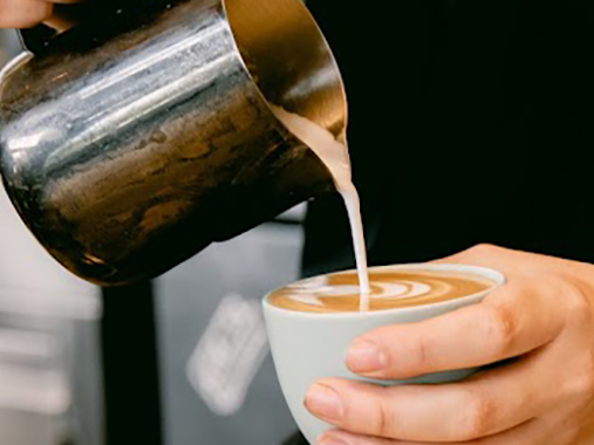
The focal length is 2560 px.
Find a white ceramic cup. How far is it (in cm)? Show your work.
Position in the image: (336, 330)
Edges: (275, 368), (498, 272)
Span in pixels = √((498 − 275)² + (368 − 272)²) = 243 px
Actual span ≈ 8.5 cm
Distance from the camera = focal length × actual span / span in pixels = 2560 × 8.5 / 243 = 89.5 cm
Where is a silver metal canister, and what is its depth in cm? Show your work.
Position in the image: (164, 124)
Edges: (16, 209), (319, 36)
Span in pixels = √((319 − 16)² + (209 − 36)²) = 349 px
Actual span ≈ 12.8 cm
Distance from the camera = focal length × actual span / span in pixels = 2560 × 12.8 / 349 = 93.9 cm
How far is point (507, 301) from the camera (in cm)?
90.7
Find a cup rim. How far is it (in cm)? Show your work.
Position in the image: (400, 307)
Edges: (264, 307), (503, 276)
Span in pixels = √((503 − 264)² + (307 − 276)²) = 241 px
Actual span ≈ 8.9 cm
Distance from the camera = focal length × actual span / span in pixels = 2560 × 8.9 / 241 = 94.5 cm
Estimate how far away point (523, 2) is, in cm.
114.1
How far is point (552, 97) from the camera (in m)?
1.15
